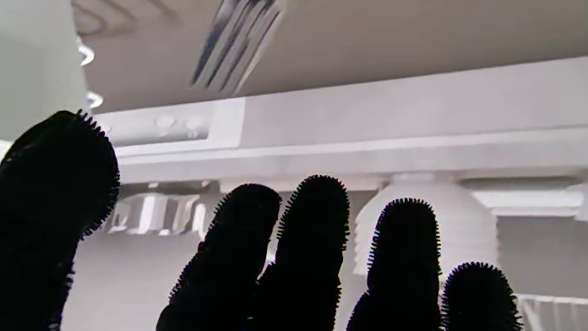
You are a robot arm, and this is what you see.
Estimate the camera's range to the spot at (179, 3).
about 10.8 inches
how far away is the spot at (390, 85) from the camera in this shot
about 16.8 inches
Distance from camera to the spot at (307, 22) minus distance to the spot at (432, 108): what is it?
about -4.0 inches
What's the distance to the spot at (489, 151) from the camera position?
about 15.0 inches
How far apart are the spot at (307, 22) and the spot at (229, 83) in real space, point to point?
about 6.6 inches
